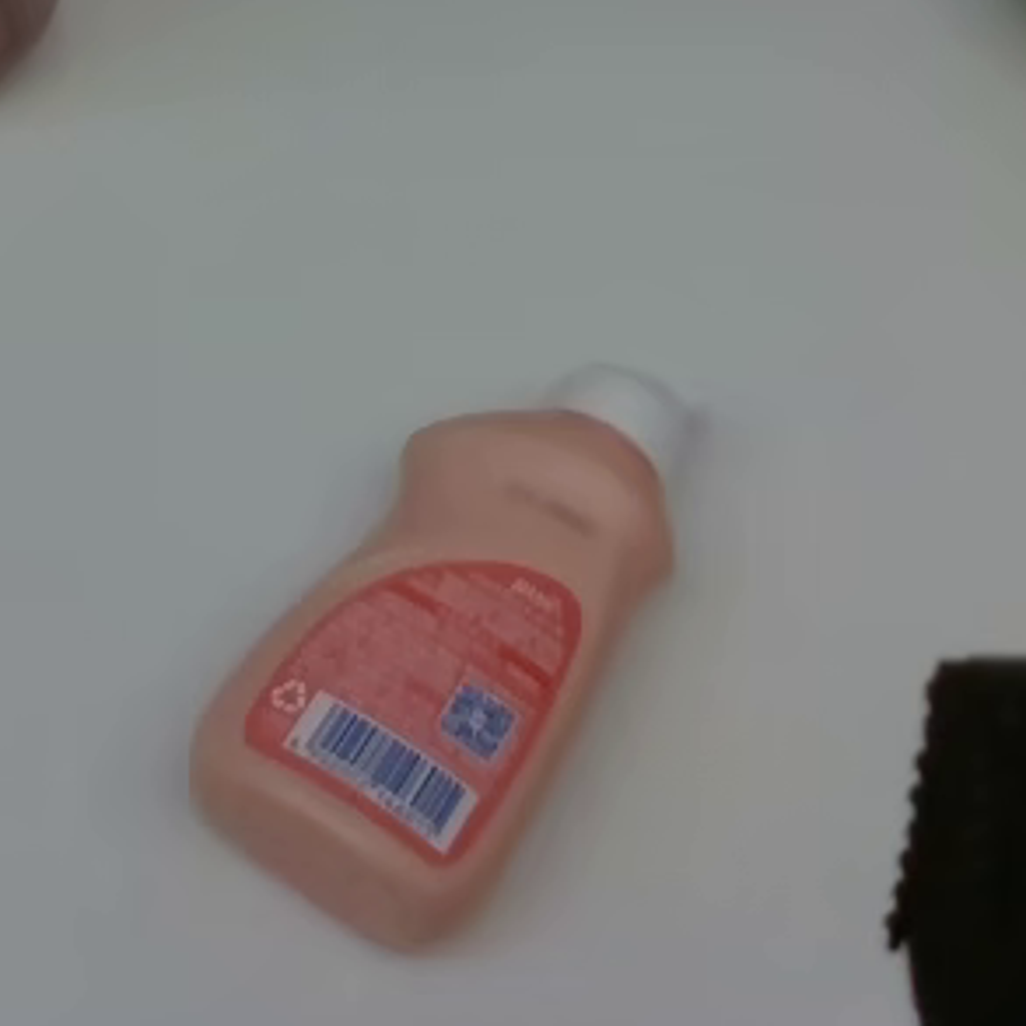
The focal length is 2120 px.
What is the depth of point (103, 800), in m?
0.378
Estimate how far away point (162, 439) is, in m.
0.421
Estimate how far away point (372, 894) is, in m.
0.350
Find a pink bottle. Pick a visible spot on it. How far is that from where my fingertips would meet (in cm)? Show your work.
Where the fingertips would meet: at (264, 741), depth ~ 12.4 cm
Pink bottle: at (379, 751), depth ~ 35.4 cm
Forward = object depth - fingertip depth = 35.4 - 12.4 = 23.0 cm
Right of the fingertips ~ 2.5 cm
Down from the fingertips ~ 5.8 cm
Straight-line distance = sqrt(forward**2 + right**2 + down**2) = sqrt(23.0**2 + 2.5**2 + 5.8**2) = 23.9 cm
